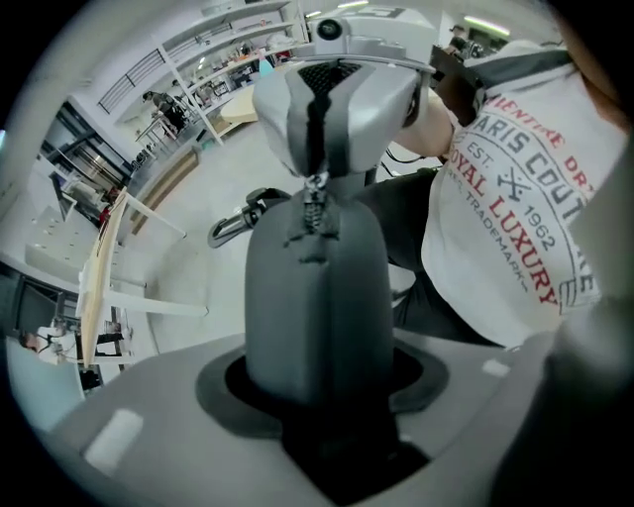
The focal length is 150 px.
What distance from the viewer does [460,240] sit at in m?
0.193

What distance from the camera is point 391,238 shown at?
394 mm
